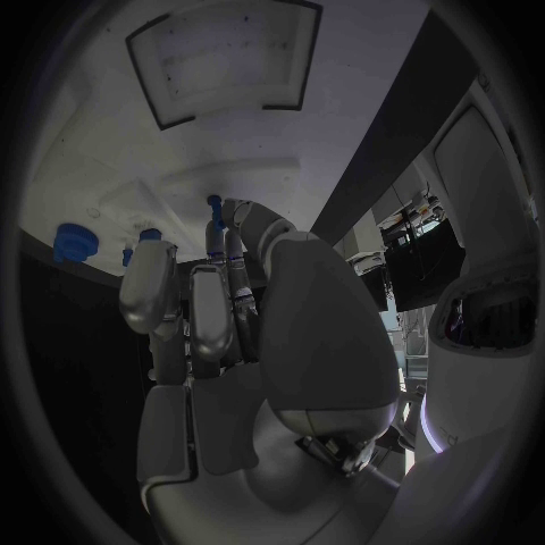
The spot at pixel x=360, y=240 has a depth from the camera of 1257 mm.
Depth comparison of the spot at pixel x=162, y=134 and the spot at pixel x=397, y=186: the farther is the spot at pixel x=397, y=186.
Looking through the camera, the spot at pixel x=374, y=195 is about 163 mm away.
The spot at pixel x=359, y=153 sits 104 mm from the camera.
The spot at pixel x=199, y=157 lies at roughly 88 mm from the camera.
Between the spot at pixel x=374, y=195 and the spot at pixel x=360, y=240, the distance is 1313 mm.
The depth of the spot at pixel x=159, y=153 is 74 mm.
